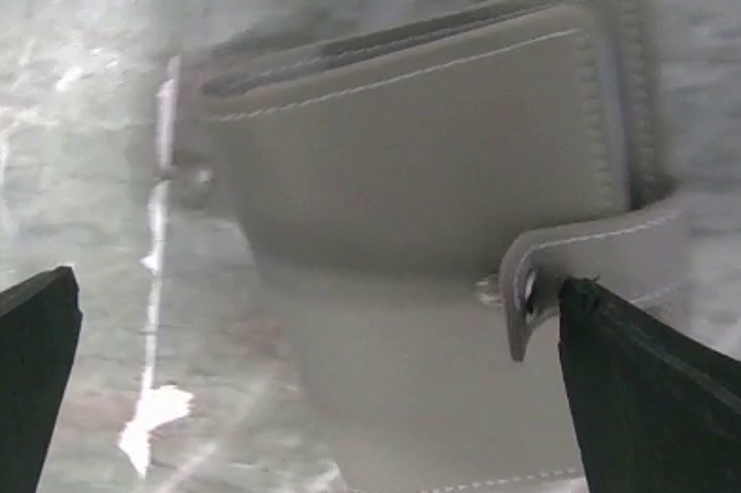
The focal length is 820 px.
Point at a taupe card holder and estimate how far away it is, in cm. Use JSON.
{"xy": [443, 153], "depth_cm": 15.3}
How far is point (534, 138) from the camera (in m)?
0.152
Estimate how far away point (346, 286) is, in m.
0.167
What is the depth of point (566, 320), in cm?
14.3
